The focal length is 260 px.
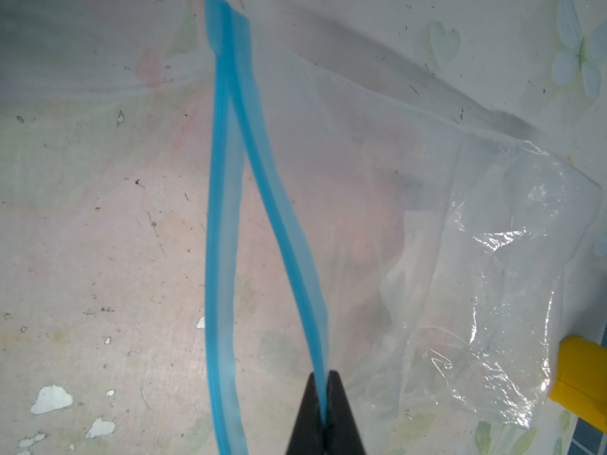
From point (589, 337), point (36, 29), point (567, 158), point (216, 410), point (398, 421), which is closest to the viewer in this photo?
point (36, 29)

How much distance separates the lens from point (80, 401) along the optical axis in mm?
178

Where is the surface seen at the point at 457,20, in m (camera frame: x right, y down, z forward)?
(0.135, -0.169, 0.222)

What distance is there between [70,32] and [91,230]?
105 mm

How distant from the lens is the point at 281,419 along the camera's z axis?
0.22m

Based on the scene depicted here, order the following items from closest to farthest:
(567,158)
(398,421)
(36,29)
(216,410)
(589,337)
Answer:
(36,29), (216,410), (398,421), (567,158), (589,337)

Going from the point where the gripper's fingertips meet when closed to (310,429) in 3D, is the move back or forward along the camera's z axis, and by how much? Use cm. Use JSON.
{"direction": "back", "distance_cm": 2.6}

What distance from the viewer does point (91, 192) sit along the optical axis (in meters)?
0.17

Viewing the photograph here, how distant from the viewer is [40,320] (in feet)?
0.55

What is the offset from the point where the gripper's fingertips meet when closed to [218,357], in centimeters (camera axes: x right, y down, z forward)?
(-7.0, 4.0, 10.6)

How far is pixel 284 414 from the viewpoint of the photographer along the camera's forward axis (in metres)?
0.22

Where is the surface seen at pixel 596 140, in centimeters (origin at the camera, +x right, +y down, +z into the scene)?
(35.5, -9.9, 28.9)

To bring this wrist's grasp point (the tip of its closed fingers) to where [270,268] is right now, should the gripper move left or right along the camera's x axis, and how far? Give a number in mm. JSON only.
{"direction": "left", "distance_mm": 30}

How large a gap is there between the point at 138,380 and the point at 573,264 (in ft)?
1.58

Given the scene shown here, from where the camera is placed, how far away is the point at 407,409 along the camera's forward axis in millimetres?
251

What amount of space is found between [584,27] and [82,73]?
0.46 metres

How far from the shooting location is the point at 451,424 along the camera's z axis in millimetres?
274

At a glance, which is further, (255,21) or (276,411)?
(276,411)

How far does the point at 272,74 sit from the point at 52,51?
0.398ft

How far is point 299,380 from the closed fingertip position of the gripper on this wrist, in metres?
0.14

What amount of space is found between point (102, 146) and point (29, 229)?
2.38 inches

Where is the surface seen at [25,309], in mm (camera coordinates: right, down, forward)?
(-167, 46, 166)

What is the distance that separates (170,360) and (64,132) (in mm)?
151

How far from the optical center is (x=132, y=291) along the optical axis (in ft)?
0.59

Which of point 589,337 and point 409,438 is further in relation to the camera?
point 589,337

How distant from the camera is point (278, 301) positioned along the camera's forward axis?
0.21 meters
